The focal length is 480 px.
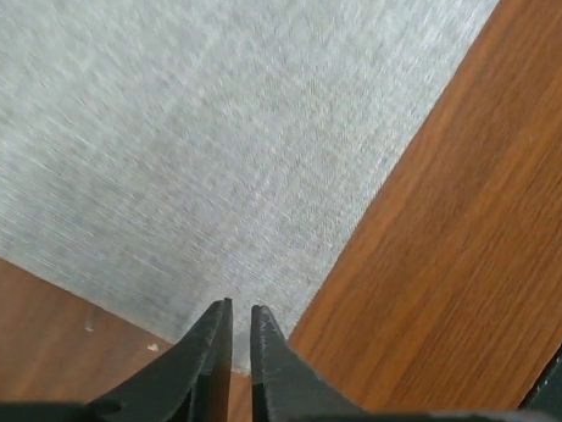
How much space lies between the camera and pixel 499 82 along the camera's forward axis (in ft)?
0.691

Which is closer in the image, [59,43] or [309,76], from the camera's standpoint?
[59,43]

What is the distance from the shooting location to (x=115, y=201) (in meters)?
0.170

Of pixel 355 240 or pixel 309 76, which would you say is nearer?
pixel 309 76

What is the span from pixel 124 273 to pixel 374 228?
0.105m

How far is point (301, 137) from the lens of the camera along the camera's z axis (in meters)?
0.187

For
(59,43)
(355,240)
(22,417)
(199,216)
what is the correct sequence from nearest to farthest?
(22,417)
(59,43)
(199,216)
(355,240)

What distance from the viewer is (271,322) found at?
12.3 cm

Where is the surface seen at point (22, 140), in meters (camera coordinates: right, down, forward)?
(-0.087, -0.023, 0.158)

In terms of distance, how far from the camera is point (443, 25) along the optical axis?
0.195m

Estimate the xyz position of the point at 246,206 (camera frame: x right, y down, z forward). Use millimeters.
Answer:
(-13, -1, 186)

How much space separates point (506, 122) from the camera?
216 millimetres

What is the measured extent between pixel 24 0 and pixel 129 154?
0.057 metres

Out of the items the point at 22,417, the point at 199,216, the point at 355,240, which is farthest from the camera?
the point at 355,240

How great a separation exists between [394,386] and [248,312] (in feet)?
0.285

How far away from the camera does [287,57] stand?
179mm

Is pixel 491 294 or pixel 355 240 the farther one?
pixel 491 294

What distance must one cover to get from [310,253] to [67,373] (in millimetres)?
107

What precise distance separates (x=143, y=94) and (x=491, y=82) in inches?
5.76

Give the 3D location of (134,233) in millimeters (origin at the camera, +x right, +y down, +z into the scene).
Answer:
(-54, 9, 175)

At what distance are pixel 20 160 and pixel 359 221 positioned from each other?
13.1cm

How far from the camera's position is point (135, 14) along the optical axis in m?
0.161

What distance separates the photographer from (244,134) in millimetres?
180
